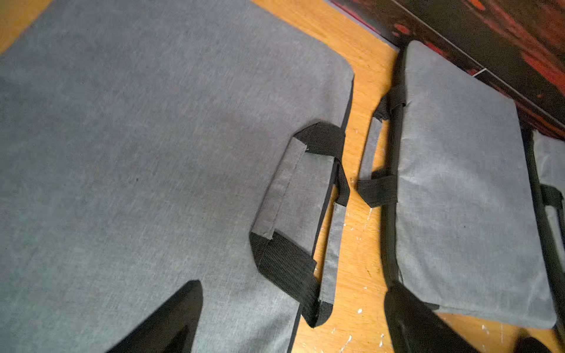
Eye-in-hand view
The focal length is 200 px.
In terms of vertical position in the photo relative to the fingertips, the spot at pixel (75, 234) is further up.
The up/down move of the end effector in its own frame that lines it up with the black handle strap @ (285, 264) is 5.5 centimeters down.
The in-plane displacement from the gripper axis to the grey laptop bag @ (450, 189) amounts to 23.2 centimeters to the right and 5.2 centimeters down.
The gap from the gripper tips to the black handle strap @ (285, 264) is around 8.1 centimeters.
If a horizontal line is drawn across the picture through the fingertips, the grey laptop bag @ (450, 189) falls above it.
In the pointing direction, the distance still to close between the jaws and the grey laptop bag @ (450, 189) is 17.7 centimeters.
